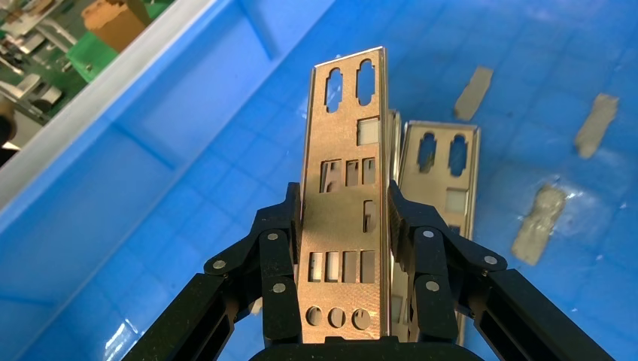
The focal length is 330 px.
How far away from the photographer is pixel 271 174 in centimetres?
24.8

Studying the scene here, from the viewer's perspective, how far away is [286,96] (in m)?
0.275

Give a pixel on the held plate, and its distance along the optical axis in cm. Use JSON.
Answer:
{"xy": [343, 187], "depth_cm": 16.1}

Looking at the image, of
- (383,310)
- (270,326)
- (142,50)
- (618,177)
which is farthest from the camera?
(142,50)

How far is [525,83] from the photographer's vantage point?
8.64 inches

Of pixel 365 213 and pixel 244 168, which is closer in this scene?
pixel 365 213

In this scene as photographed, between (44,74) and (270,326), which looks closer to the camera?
(270,326)

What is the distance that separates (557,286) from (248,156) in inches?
8.52

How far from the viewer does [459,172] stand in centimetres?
20.1

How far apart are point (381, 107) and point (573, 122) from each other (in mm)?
128

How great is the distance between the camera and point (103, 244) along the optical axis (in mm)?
249

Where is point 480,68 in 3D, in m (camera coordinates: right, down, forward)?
(0.115, -0.084, 0.234)

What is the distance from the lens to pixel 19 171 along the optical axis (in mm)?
287

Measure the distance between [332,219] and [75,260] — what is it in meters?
0.206

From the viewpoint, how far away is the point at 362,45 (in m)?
0.275

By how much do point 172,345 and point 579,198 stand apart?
0.212m

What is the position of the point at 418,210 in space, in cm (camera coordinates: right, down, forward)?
(4.0, 1.0, 13.4)

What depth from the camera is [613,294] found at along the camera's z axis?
0.161m
